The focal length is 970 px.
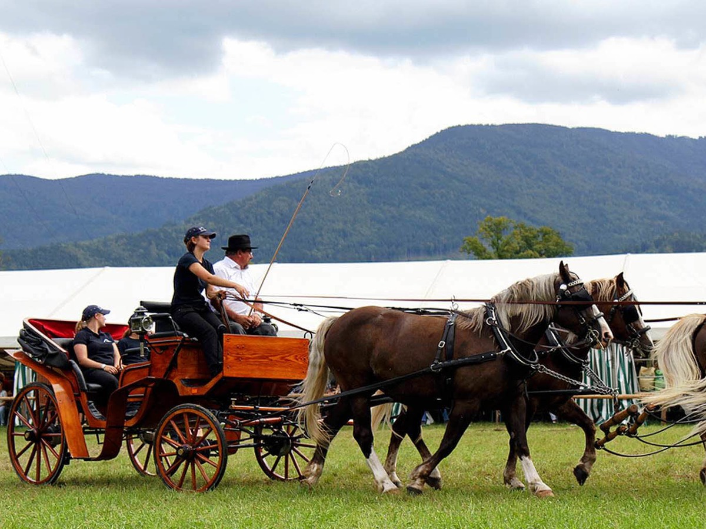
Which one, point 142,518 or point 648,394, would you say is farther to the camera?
point 648,394

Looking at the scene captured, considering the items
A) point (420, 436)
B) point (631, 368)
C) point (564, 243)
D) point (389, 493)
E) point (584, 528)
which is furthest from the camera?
point (564, 243)

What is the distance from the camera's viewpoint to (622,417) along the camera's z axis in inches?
349

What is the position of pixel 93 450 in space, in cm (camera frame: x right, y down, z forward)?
(-373, 268, 1396)

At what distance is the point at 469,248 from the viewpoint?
56562 mm

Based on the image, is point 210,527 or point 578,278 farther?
point 578,278

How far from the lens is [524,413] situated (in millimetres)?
8461

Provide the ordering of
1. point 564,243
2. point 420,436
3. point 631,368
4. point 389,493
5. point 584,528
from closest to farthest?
point 584,528, point 389,493, point 420,436, point 631,368, point 564,243

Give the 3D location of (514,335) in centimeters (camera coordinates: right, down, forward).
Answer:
(134, 59, 802)

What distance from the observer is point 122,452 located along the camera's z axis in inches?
547

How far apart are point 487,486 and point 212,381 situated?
108 inches

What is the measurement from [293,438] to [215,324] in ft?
4.43

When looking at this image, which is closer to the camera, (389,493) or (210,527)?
(210,527)

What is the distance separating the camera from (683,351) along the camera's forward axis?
338 inches

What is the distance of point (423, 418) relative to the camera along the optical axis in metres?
19.0

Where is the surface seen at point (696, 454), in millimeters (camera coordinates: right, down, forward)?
(4337, 2401, 12242)

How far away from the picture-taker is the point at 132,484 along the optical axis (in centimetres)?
944

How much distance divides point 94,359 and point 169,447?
2228 mm

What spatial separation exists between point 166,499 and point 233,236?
2535mm

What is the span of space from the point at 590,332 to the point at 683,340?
1.05 m

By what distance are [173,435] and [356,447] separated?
342 cm

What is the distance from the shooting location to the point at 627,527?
19.8 ft

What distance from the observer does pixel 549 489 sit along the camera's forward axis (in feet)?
26.1
